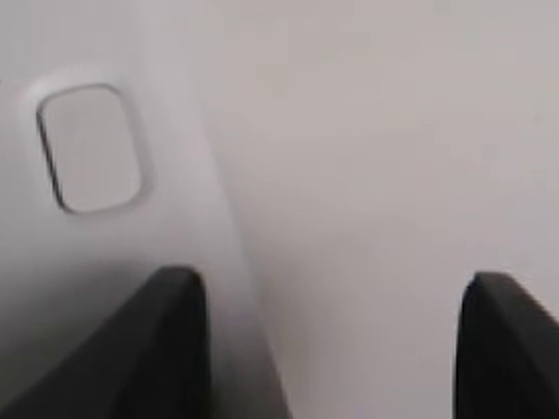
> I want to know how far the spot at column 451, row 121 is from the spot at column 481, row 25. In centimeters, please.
1.9 cm.
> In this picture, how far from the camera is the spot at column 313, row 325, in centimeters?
15.5 cm.
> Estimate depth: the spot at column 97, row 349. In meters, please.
0.101 m.
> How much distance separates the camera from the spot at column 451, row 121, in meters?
0.164 m.
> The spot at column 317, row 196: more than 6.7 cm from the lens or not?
Yep.
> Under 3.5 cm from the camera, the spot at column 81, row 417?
Nope.
